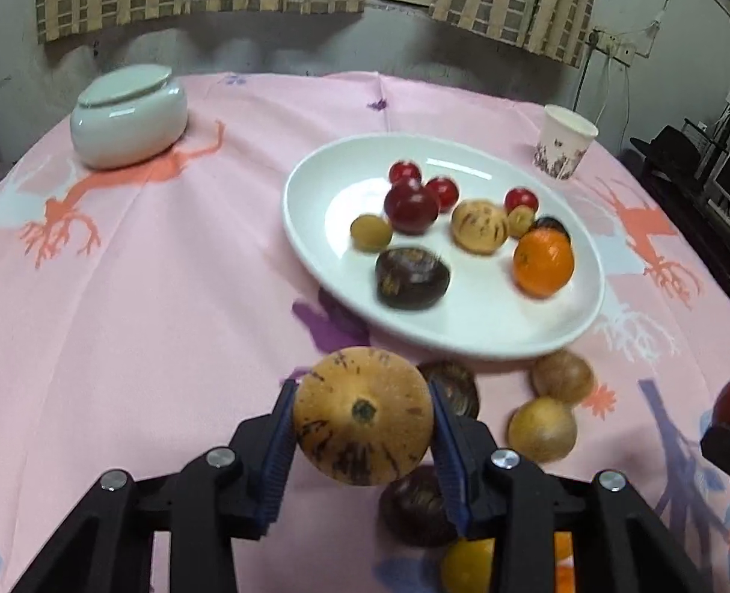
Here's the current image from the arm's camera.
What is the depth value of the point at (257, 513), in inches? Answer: About 2.6in
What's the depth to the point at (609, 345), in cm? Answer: About 24.2cm
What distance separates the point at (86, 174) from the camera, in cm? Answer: About 29.2cm
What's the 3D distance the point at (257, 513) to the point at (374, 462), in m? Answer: About 0.036m
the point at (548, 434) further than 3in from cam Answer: Yes
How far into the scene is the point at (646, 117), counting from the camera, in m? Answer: About 0.974m
